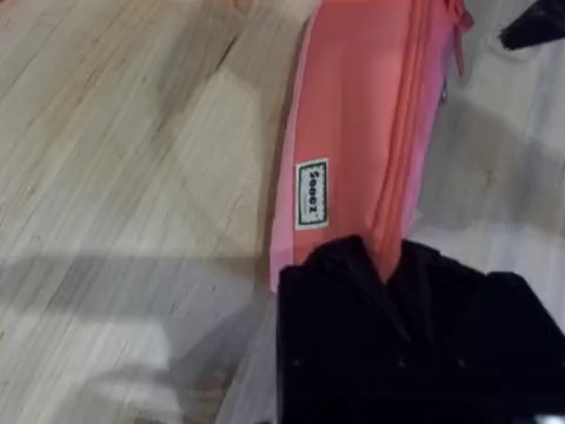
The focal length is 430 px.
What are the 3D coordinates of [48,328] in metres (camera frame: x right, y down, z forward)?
(-0.120, 0.059, 0.215)

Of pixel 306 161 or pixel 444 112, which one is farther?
pixel 444 112

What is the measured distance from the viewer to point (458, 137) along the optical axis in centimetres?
32.6

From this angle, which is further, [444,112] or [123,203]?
[444,112]

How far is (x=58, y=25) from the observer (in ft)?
0.826

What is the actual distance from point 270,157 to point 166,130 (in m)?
0.066

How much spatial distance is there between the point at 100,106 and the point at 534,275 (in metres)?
0.318

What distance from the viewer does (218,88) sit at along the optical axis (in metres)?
0.274

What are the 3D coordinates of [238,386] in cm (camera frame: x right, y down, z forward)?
(-2.5, 9.7, 23.7)

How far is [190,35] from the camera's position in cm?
27.7

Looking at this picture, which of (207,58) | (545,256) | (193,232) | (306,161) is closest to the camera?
(306,161)

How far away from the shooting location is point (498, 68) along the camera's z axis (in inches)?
13.96

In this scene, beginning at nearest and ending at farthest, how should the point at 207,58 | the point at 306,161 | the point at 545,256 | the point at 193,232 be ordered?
the point at 306,161, the point at 193,232, the point at 207,58, the point at 545,256

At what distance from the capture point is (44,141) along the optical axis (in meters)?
0.235

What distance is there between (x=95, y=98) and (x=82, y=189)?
5.5 cm

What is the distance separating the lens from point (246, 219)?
260 mm

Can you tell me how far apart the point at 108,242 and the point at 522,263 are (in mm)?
283

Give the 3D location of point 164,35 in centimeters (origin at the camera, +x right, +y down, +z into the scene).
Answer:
(-7.5, -11.2, 27.1)

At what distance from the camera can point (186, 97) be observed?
0.873ft

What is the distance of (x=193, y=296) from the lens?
240mm

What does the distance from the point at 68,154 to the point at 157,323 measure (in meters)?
0.106

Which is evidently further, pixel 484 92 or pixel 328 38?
pixel 484 92

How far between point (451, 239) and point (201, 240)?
17.3 centimetres
